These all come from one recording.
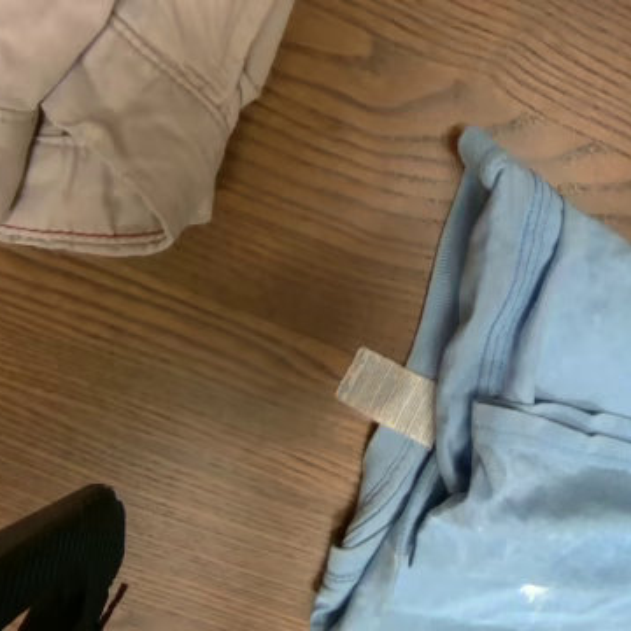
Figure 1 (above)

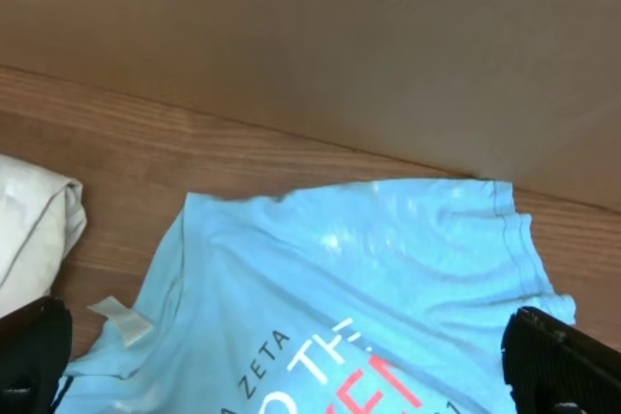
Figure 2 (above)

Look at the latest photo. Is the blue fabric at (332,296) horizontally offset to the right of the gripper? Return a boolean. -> true
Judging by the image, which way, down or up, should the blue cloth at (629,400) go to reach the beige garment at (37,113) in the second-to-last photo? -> up
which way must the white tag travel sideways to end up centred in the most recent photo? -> right
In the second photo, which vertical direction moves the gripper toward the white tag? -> down
